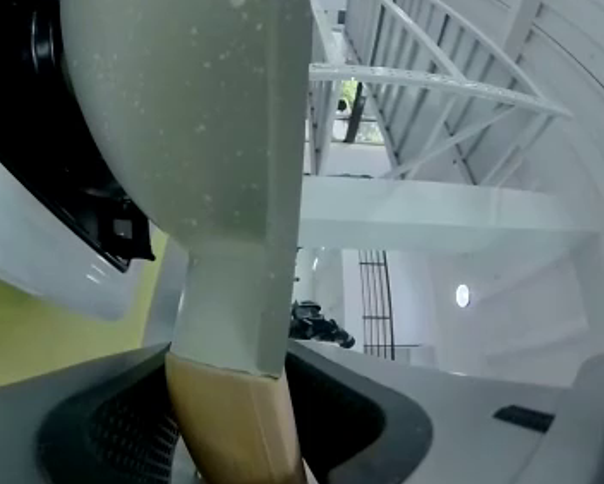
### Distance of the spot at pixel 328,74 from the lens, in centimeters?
It's roughly 69.9 cm from the lens.

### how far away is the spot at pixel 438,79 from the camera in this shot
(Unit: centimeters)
73.1 cm.

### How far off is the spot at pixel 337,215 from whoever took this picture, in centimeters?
99.5 cm.

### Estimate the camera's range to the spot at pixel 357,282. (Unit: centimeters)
I'd say 644.4 cm.

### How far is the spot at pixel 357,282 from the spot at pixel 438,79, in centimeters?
Approximately 596.4 cm.

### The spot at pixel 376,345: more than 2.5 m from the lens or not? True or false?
True

